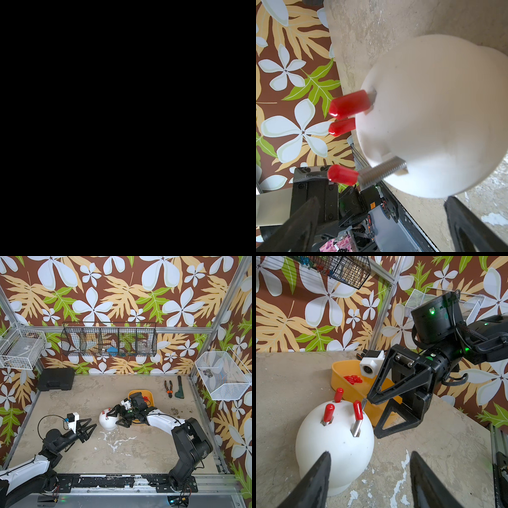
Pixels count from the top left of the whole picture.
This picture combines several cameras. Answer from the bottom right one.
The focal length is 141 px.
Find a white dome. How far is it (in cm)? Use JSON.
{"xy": [335, 452], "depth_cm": 17.2}
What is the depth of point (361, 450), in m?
0.184
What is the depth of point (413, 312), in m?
0.246
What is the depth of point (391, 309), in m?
0.849
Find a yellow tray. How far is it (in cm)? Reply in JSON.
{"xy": [334, 369], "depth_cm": 40.0}
